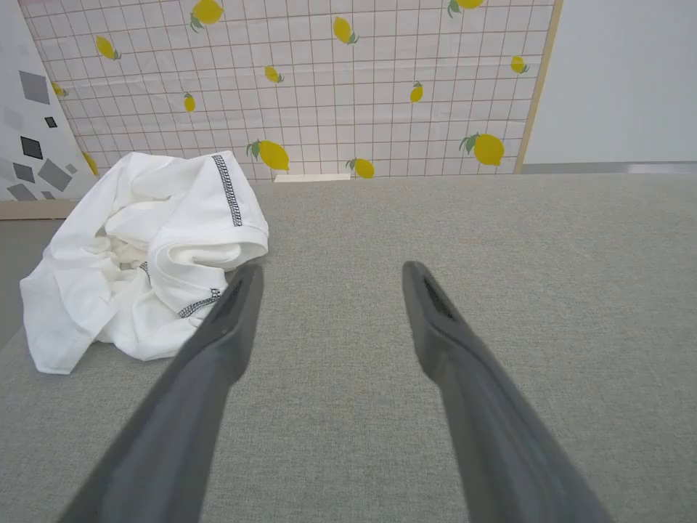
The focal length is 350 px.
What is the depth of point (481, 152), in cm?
94.4
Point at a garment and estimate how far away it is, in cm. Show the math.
Position in the image: (165, 226)
Opposite edges: (42, 371), (234, 159)
Span in the image = √((234 - 42)² + (371 - 159)²) = 286 px
True span ≈ 22.6 cm
Distance from the camera = focal length × true span / span in the image = 350 × 22.6 / 286 = 27.7 cm
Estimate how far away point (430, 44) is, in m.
0.807
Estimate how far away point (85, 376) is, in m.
0.274
